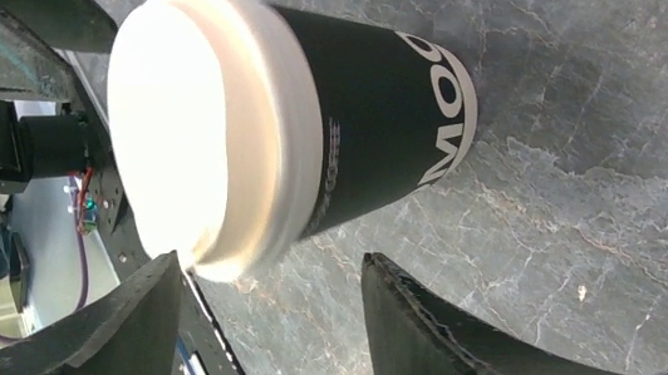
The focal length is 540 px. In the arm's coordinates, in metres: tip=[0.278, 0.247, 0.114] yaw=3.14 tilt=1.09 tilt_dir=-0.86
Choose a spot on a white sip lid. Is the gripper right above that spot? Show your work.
White sip lid: pixel (214, 103)
Spot straight below the gripper: (270, 263)
Error right in the image ≈ -0.001 m
Error up in the image ≈ 0.043 m
Image right, in the arm's axes = (cos(yaw), sin(yaw)) = (cos(3.14), sin(3.14)) = (-1.000, 0.002)
Image up, in the arm's axes = (-sin(yaw), cos(yaw)) = (-0.002, -1.000)
Move = error right · image right + error up · image up = -0.001 · (-1.000, 0.002) + 0.043 · (-0.002, -1.000) = (0.001, -0.043) m
Goal = tip + move = (0.278, 0.247) + (0.001, -0.043) = (0.279, 0.204) m
Length of the move = √(0.001² + (-0.043)²) = 0.043 m
Lined up (within 0.02 m)? 0.043 ≥ 0.02, so no
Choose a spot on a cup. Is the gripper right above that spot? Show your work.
Cup: pixel (295, 113)
Spot straight below the gripper: (270, 263)
Error right in the image ≈ 0.008 m
Error up in the image ≈ 0.041 m
Image right, in the arm's axes = (cos(yaw), sin(yaw)) = (cos(3.14), sin(3.14)) = (-1.000, 0.002)
Image up, in the arm's axes = (-sin(yaw), cos(yaw)) = (-0.002, -1.000)
Move = error right · image right + error up · image up = 0.008 · (-1.000, 0.002) + 0.041 · (-0.002, -1.000) = (-0.008, -0.041) m
Goal = tip + move = (0.278, 0.247) + (-0.008, -0.041) = (0.270, 0.206) m
Length of the move = √((-0.008)² + (-0.041)²) = 0.042 m
Lined up (within 0.02 m)? 0.042 ≥ 0.02, so no
